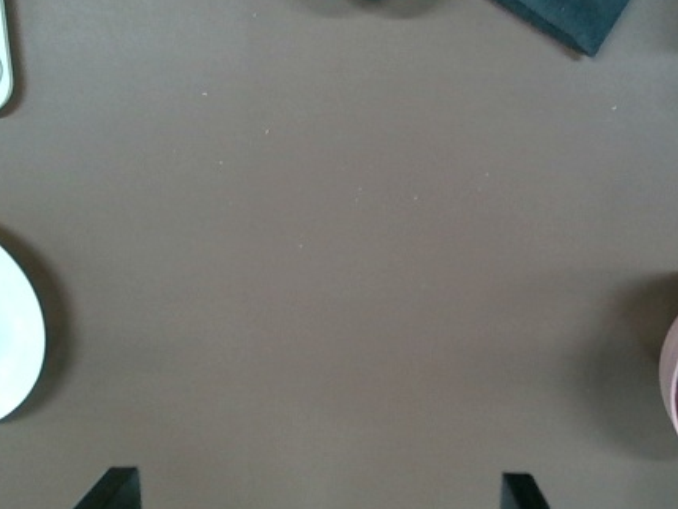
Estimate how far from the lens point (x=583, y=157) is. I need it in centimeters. 55.5 cm
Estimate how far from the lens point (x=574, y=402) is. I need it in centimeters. 60.8 cm
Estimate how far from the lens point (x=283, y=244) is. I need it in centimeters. 59.2 cm
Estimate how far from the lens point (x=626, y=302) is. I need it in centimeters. 58.2 cm
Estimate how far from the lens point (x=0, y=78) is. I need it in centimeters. 57.1 cm
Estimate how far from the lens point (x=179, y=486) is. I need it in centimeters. 65.9 cm
